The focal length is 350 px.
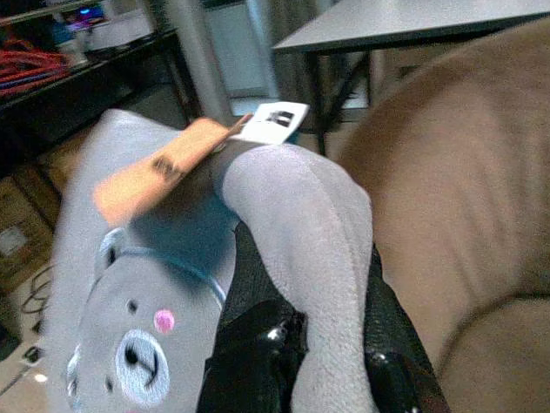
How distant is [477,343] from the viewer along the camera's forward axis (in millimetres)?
489

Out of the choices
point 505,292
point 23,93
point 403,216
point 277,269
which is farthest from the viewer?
point 23,93

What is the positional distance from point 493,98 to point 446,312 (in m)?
0.277

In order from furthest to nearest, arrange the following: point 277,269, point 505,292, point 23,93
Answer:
1. point 23,93
2. point 505,292
3. point 277,269

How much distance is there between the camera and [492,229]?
456mm

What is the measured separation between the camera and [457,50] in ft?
1.600

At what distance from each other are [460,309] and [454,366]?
0.076 metres

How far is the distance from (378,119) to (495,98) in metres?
0.148

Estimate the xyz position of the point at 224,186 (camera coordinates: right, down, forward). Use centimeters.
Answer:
(-1.4, -0.5, 9.7)

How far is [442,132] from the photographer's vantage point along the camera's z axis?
0.431 metres

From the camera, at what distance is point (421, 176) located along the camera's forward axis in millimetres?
416

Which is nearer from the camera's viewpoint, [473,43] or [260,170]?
[260,170]

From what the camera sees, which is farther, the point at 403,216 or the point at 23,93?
the point at 23,93

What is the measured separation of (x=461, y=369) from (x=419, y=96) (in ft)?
1.199

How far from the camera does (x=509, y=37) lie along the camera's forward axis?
18.30 inches

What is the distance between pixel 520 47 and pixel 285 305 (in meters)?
0.544

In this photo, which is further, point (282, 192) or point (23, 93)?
point (23, 93)

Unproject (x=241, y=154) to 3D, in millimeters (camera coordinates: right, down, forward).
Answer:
(-9, -14, 98)

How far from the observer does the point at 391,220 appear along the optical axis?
393 millimetres

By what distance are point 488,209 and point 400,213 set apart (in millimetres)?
141

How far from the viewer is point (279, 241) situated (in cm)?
6.6

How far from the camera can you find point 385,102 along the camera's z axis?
0.468m

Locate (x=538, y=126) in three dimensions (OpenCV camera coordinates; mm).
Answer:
(327, -99, 433)
